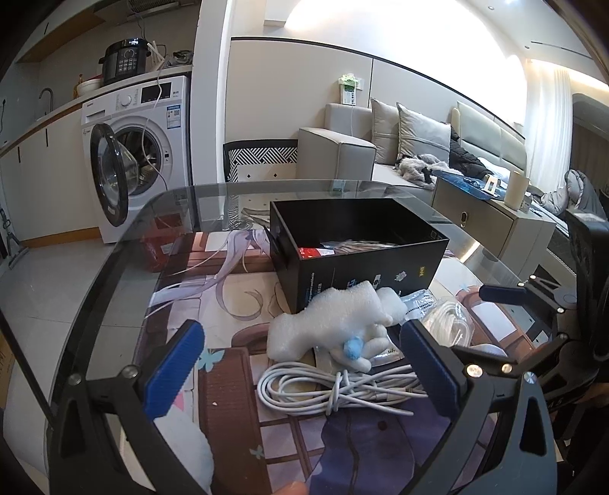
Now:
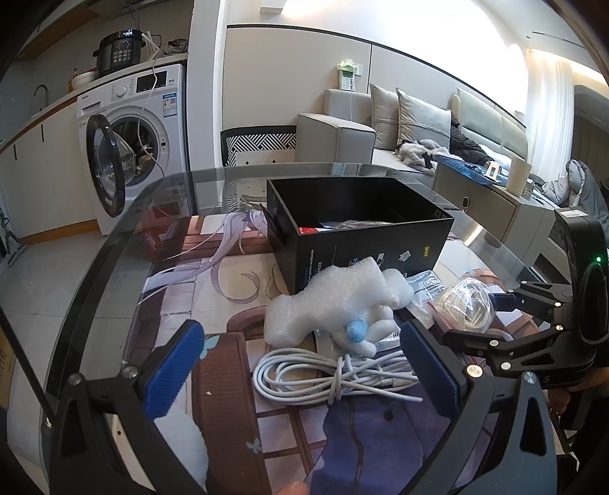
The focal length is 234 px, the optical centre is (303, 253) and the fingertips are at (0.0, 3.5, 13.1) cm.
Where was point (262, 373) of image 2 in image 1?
[265, 384]
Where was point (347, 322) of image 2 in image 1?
[344, 341]
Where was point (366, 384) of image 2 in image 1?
[361, 398]
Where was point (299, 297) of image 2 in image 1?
[300, 317]
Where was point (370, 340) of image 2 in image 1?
[366, 357]
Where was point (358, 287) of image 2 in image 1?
[354, 308]
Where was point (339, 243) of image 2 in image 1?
[338, 267]
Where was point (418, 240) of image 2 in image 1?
[414, 261]
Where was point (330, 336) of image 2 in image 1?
[328, 352]
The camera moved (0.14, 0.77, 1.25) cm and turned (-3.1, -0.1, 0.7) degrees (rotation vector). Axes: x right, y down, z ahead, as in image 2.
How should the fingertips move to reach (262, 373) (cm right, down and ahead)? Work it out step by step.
Same point in image 1: (265, 384)
Lens distortion: too large to triangulate
Depth by eye ≈ 14.4 cm
Right of the camera ≈ -2.8 cm
Down from the camera ≈ 8.2 cm
Offset = (right, down, depth) - fingertips = (-2.8, 8.2, 14.4) - (0.0, 3.5, 13.1) = (-2.8, 4.7, 1.3) cm
Would closing now pinch that exact spot? no
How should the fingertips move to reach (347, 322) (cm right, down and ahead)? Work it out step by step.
Same point in image 1: (344, 341)
Lens distortion: small
Corrected for the turn = (344, 341) rotated by (3.1, 0.1, -0.7) degrees = (345, 326)
Parallax in y = 326 - 322 = 4 px, too small to triangulate
Depth by eye ≈ 14.5 cm
Right of the camera ≈ 2.9 cm
Down from the camera ≈ 4.5 cm
Offset = (right, down, depth) - fingertips = (2.9, 4.5, 14.5) - (0.0, 3.5, 13.1) = (2.9, 1.0, 1.4) cm
Would closing now pinch that exact spot? maybe
